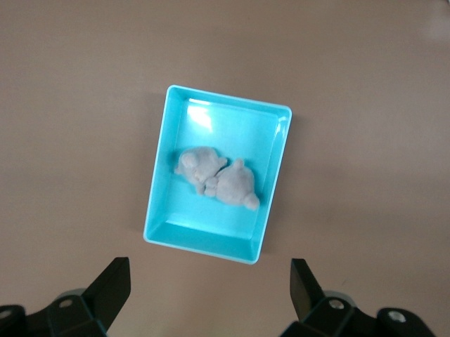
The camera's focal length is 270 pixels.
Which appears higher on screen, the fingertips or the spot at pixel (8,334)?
the fingertips
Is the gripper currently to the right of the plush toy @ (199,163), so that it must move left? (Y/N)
Y
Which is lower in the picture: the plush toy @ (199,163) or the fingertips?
the fingertips
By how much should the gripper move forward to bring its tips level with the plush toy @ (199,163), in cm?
40.4
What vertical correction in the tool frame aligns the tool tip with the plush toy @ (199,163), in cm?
up by 4.4
